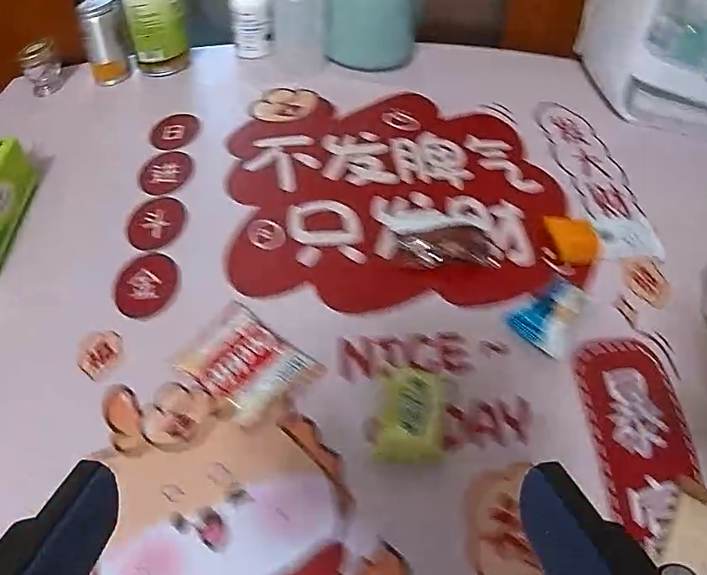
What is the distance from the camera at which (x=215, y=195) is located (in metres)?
0.444

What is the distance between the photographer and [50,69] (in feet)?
1.766

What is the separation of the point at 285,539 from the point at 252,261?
0.700ft

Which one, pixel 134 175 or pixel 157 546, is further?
pixel 134 175

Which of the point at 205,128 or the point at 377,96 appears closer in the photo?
the point at 205,128

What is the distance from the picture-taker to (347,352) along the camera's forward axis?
0.359m

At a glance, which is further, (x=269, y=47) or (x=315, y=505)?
(x=269, y=47)

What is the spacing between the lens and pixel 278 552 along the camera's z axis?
274 mm

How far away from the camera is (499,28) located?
0.674 metres

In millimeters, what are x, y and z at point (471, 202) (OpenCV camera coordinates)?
(108, -78, 460)

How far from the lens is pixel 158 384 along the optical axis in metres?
0.333

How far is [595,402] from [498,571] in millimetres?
146

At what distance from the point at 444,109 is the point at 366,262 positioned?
245 millimetres

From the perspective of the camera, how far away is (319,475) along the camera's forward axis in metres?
0.305

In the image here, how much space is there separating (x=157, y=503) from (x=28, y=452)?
0.343 feet

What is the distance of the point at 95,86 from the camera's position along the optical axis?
558 millimetres

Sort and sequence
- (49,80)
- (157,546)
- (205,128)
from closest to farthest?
1. (157,546)
2. (205,128)
3. (49,80)

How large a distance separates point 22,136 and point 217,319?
0.376m

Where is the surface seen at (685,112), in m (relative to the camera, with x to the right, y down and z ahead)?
(0.443, -0.237, 0.554)

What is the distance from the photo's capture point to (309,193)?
1.480 feet

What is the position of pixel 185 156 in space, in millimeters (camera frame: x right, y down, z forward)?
(-161, -130, 475)

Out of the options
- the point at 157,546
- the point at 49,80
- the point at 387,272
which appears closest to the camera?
the point at 157,546
